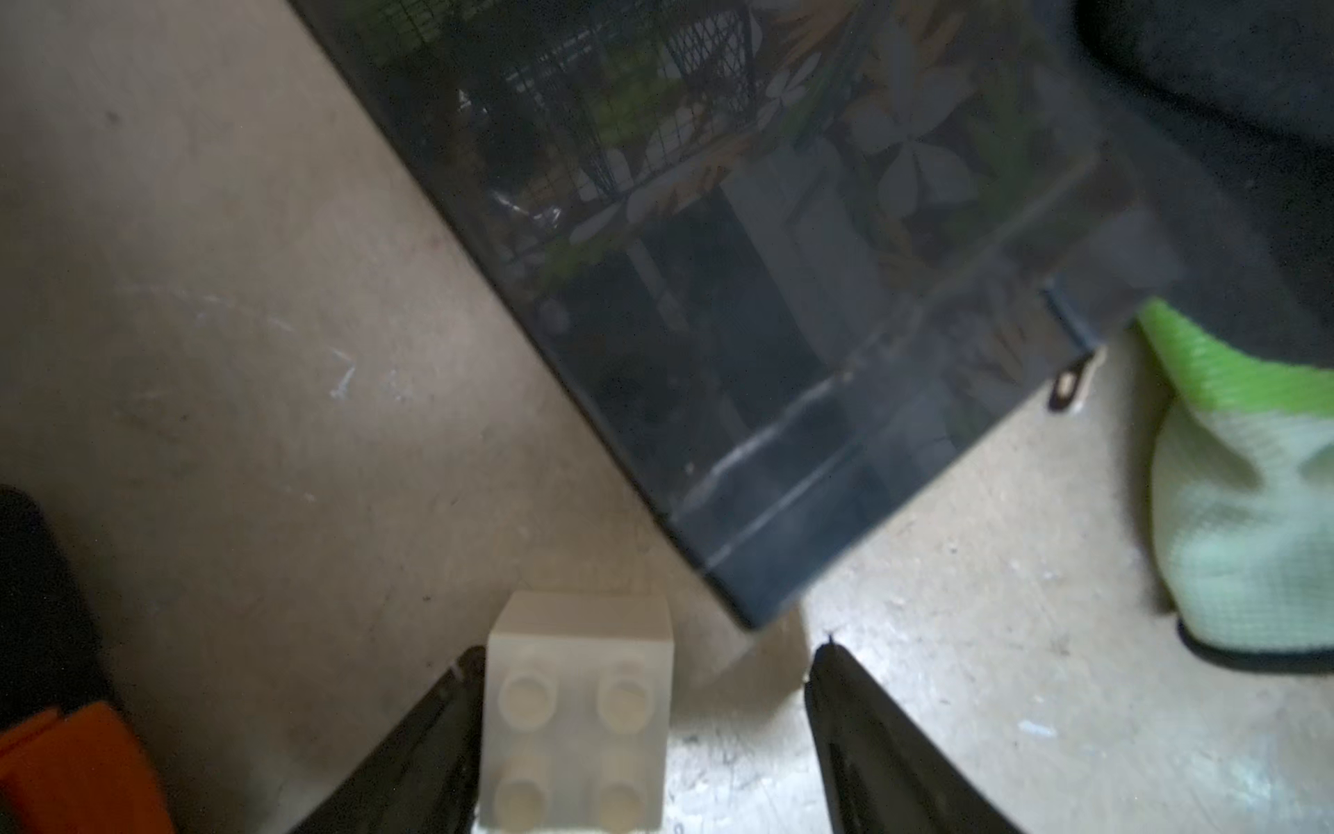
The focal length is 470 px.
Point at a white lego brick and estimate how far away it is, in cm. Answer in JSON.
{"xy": [577, 707], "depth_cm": 8.0}
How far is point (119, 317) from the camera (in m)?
0.094
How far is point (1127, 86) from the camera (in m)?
0.089
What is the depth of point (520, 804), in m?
0.077
